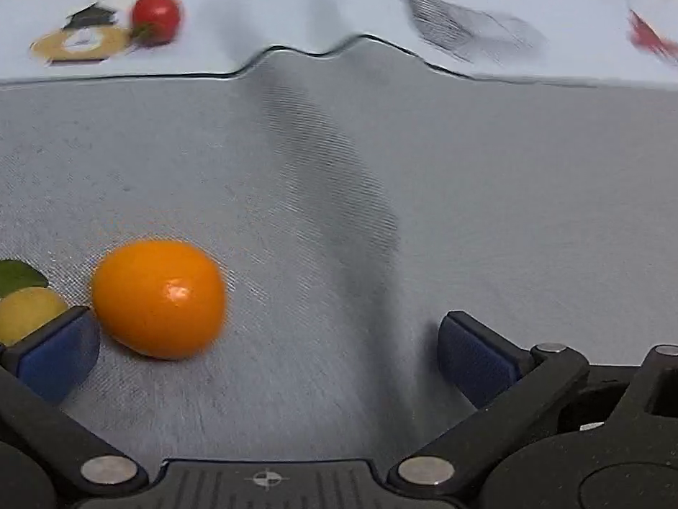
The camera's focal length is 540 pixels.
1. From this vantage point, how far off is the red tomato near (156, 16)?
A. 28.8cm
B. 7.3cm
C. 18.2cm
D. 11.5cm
A
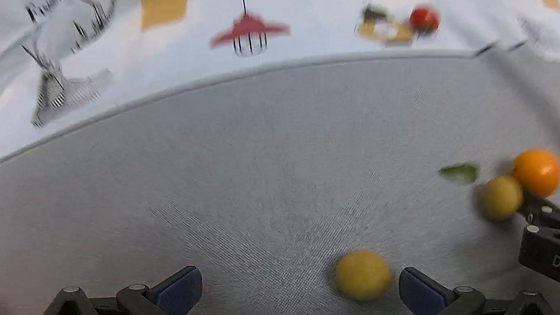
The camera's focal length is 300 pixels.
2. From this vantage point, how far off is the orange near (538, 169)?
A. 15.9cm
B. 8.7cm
A
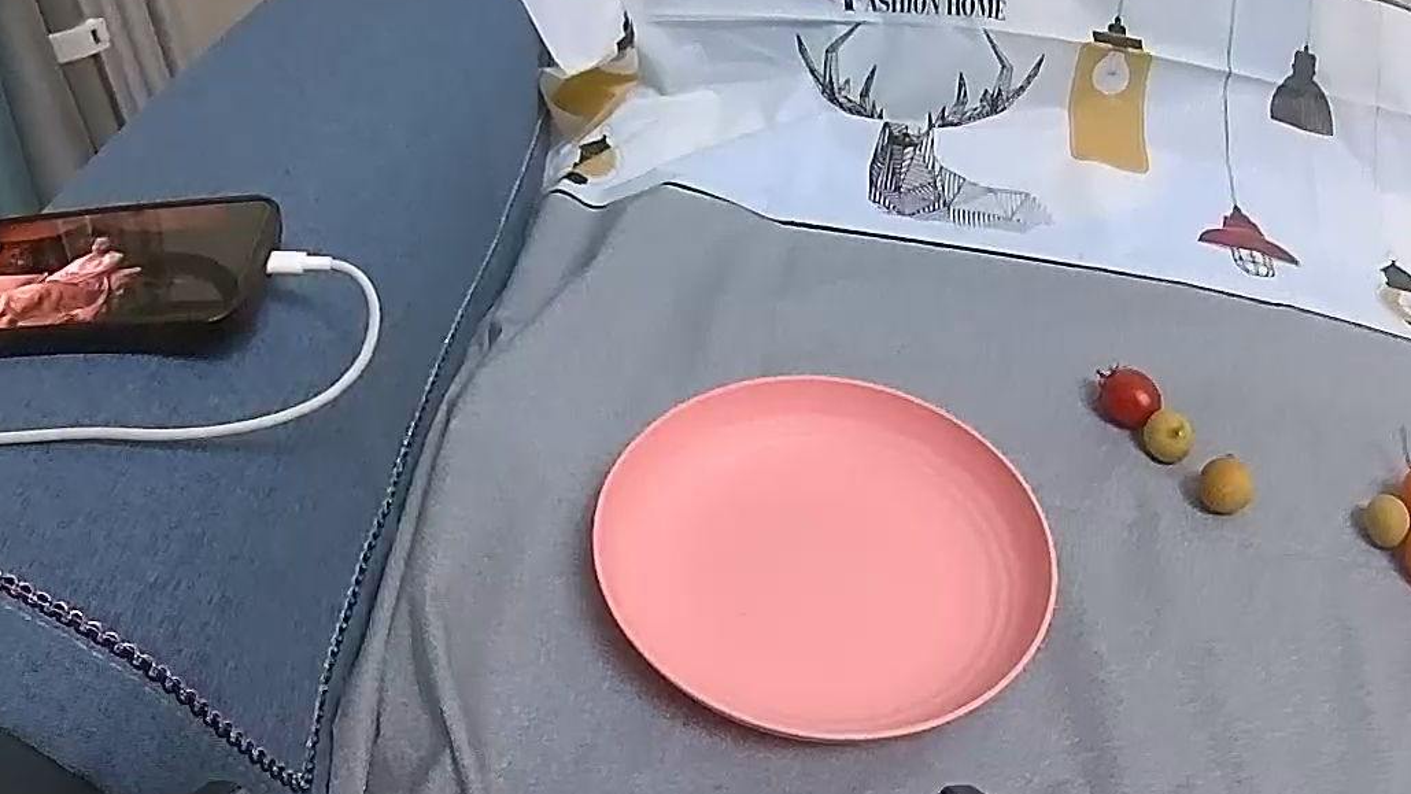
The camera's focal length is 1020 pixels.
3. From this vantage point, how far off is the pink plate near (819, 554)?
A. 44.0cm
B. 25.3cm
A
